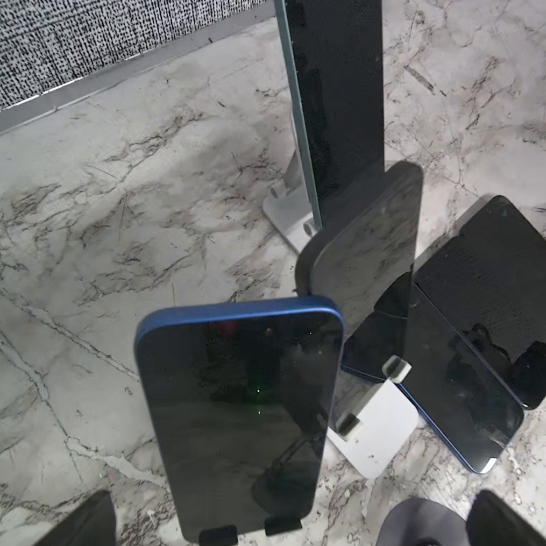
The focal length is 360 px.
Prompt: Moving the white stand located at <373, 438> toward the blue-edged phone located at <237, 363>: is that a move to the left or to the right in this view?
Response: Left

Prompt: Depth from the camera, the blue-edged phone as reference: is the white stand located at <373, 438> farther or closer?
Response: Farther

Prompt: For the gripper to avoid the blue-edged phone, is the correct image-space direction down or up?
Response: Down

